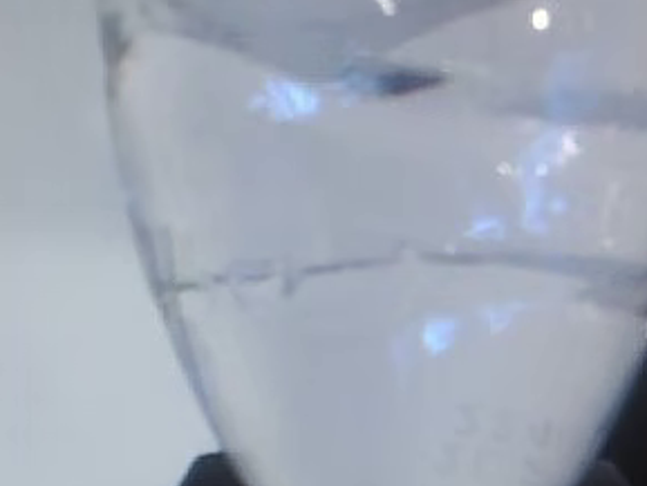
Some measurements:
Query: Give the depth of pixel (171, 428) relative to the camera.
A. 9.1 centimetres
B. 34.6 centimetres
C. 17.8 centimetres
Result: B
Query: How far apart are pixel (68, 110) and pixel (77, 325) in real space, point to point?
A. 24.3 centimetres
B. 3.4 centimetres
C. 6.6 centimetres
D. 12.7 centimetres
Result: C
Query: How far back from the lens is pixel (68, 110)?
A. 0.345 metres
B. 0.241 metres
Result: A
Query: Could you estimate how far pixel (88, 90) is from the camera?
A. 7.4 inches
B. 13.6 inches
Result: B
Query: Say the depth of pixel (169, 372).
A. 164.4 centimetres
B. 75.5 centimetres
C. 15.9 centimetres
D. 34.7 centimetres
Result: D
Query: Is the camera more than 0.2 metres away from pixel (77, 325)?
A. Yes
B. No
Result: A
